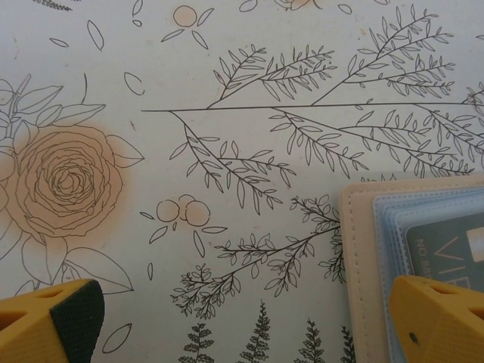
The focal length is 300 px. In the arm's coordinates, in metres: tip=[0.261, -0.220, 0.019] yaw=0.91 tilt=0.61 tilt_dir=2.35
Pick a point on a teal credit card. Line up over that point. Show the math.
Teal credit card: at (446, 249)
Where the gripper would land: (241, 285)
Gap right in the picture ≈ 0.069 m
Gap up in the picture ≈ 0.012 m
Picture right, in the arm's axes = (cos(yaw), sin(yaw)) = (cos(0.91), sin(0.91)) = (0.614, 0.790)
Picture up, in the arm's axes = (-sin(yaw), cos(yaw)) = (-0.790, 0.614)
Move = gap right × picture right + gap up × picture up = 0.069 × (0.614, 0.790) + 0.012 × (-0.790, 0.614) = (0.033, 0.062) m
New position = tip + move = (0.261, -0.220) + (0.033, 0.062) = (0.294, -0.158) m
Length of the move = √(0.033² + 0.062²) = 0.070 m
Lined up to begin with (within 0.02 m)? 0.070 ≥ 0.02, so no
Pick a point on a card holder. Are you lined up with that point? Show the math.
Card holder: at (360, 246)
Where the gripper would land: (241, 285)
Gap right in the picture ≈ 0.044 m
Gap up in the picture ≈ 0.012 m
Picture right, in the arm's axes = (cos(yaw), sin(yaw)) = (cos(0.91), sin(0.91)) = (0.614, 0.790)
Picture up, in the arm's axes = (-sin(yaw), cos(yaw)) = (-0.790, 0.614)
Move = gap right × picture right + gap up × picture up = 0.044 × (0.614, 0.790) + 0.012 × (-0.790, 0.614) = (0.018, 0.042) m
New position = tip + move = (0.261, -0.220) + (0.018, 0.042) = (0.279, -0.178) m
Length of the move = √(0.018² + 0.042²) = 0.046 m
Lined up (within 0.02 m)? 0.046 ≥ 0.02, so no
